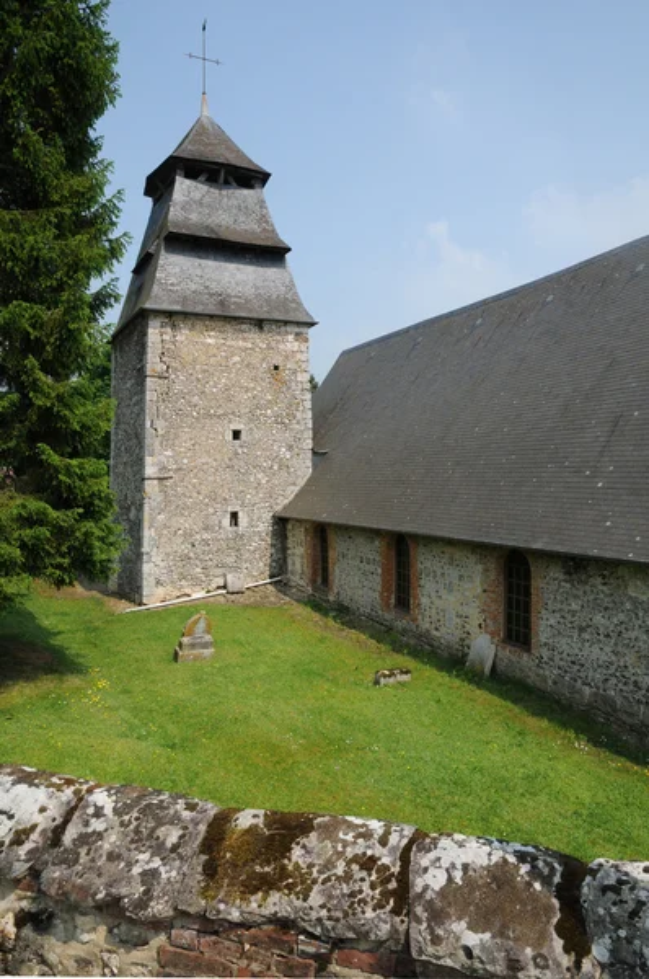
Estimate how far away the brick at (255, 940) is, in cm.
247.7
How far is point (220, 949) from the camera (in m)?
2.51
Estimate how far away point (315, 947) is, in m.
2.44
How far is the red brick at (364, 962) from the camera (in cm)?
240.0
